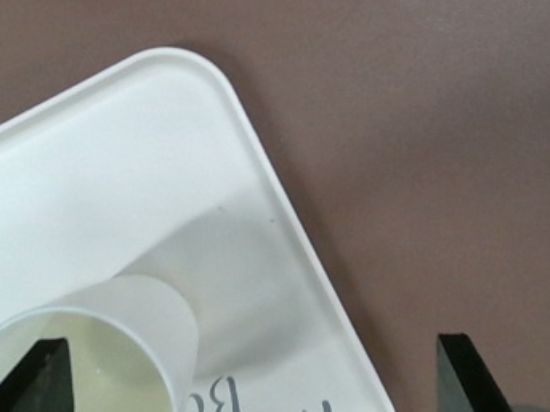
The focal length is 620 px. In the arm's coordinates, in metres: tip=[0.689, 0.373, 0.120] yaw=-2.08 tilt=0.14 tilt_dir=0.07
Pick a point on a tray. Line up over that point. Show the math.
Tray: at (138, 172)
Going straight down, the gripper lands at: (287, 251)
Gap right in the picture ~ -0.067 m
Gap up in the picture ~ 0.037 m
Picture right, in the arm's axes = (cos(yaw), sin(yaw)) = (cos(-2.08), sin(-2.08)) = (-0.487, -0.873)
Picture up, in the arm's axes = (-sin(yaw), cos(yaw)) = (0.873, -0.487)
Move = gap right * picture right + gap up * picture up = -0.067 * (-0.487, -0.873) + 0.037 * (0.873, -0.487) = (0.065, 0.040) m
Goal = tip + move = (0.689, 0.373) + (0.065, 0.040) = (0.754, 0.413) m
Distance to move = sqrt(0.065**2 + 0.040**2) = 0.076 m
Lined up already (within 0.02 m)? 0.076 >= 0.02, so no
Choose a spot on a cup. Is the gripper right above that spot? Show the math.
Cup: at (127, 326)
Going straight down, the gripper lands at: (287, 251)
Gap right in the picture ~ -0.047 m
Gap up in the picture ~ -0.008 m
Picture right, in the arm's axes = (cos(yaw), sin(yaw)) = (cos(-2.08), sin(-2.08)) = (-0.487, -0.873)
Picture up, in the arm's axes = (-sin(yaw), cos(yaw)) = (0.873, -0.487)
Move = gap right * picture right + gap up * picture up = -0.047 * (-0.487, -0.873) + (-0.008) * (0.873, -0.487) = (0.016, 0.045) m
Goal = tip + move = (0.689, 0.373) + (0.016, 0.045) = (0.705, 0.418) m
Distance to move = sqrt(0.016**2 + 0.045**2) = 0.048 m
Lined up (within 0.02 m)? 0.048 >= 0.02, so no
